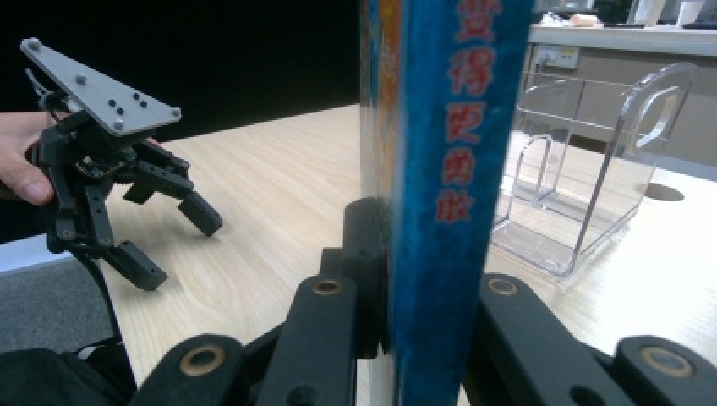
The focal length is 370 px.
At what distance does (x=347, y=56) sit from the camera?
146.6 centimetres

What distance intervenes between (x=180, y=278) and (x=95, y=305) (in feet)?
4.041

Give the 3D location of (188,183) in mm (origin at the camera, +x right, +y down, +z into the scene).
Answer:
(-150, -17, 326)

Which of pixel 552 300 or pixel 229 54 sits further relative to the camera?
pixel 229 54

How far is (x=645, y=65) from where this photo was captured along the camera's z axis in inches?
46.08

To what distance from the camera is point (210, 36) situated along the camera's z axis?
1.128 metres

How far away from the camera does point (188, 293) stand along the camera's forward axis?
0.912 feet

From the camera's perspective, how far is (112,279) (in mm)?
290

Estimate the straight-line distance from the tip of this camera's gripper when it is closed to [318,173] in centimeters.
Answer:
36.0

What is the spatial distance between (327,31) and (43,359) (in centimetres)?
132.9

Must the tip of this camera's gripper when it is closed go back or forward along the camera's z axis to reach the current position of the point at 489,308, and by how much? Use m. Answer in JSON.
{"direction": "back", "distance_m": 0.047}

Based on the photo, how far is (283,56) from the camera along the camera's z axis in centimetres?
129.7

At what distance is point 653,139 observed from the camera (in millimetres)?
281

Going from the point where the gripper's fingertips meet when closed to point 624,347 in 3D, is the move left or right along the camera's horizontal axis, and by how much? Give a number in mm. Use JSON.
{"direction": "right", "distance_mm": 32}

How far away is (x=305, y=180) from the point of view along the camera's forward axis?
0.449 meters

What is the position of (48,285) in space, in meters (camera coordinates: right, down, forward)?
(-1.119, 0.298, 1.319)

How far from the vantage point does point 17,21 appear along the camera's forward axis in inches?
35.57

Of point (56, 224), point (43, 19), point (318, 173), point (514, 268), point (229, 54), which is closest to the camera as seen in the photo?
point (56, 224)

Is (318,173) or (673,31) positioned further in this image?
(673,31)

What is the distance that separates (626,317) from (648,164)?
13.6 centimetres

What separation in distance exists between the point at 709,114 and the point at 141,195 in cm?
152.4

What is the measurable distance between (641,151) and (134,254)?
14.86 inches

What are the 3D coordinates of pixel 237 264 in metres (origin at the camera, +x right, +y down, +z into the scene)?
(-0.101, 0.052, 0.307)

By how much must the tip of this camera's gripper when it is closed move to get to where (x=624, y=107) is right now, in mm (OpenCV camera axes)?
(153, -64, 109)

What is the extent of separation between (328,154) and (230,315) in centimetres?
30.6

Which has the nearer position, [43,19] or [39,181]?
[39,181]

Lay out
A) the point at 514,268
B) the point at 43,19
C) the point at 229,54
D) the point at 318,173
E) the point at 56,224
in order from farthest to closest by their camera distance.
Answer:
the point at 229,54, the point at 43,19, the point at 318,173, the point at 514,268, the point at 56,224
